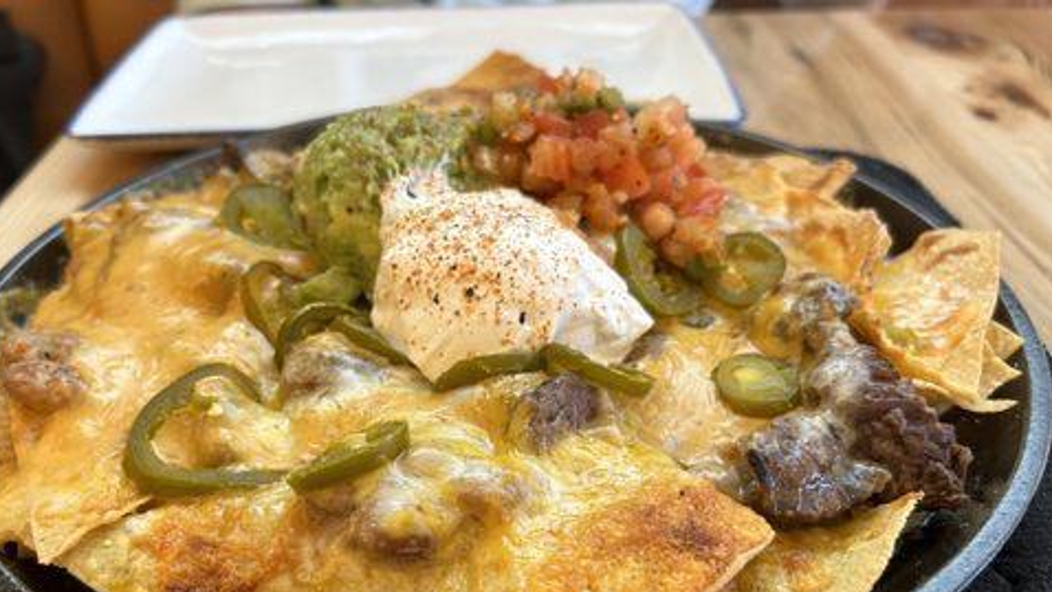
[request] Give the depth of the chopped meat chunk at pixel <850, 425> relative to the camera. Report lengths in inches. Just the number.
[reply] 16
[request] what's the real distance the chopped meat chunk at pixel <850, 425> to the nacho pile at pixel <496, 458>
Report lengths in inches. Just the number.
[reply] 4
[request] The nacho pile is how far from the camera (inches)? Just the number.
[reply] 15
